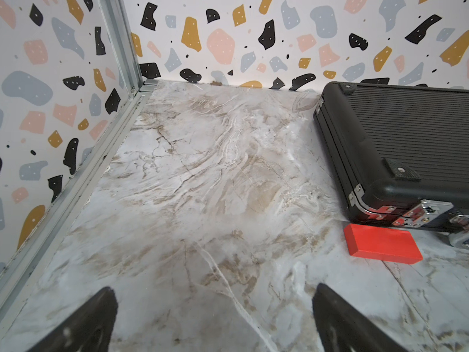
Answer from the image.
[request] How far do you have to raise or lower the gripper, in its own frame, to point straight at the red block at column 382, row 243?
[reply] down: 5.3 cm
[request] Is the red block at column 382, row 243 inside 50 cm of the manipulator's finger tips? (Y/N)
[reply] Y
